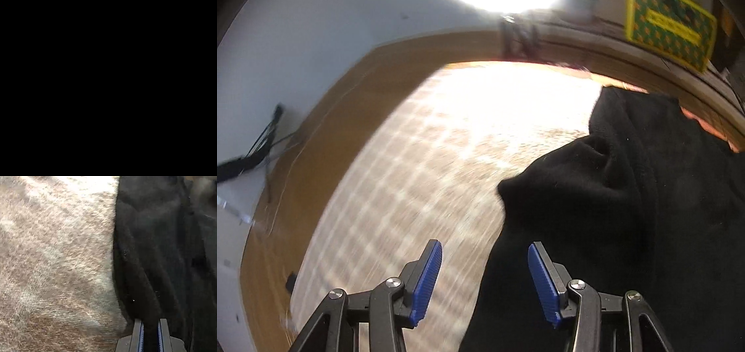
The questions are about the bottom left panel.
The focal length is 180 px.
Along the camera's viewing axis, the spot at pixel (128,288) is 0.154 metres out.
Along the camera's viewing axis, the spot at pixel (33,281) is 0.122 metres out.
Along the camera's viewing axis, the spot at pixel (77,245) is 0.156 metres out.
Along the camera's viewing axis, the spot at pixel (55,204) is 0.163 metres out.
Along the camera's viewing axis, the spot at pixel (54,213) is 0.158 metres out.
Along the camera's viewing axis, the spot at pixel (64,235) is 0.154 metres out.
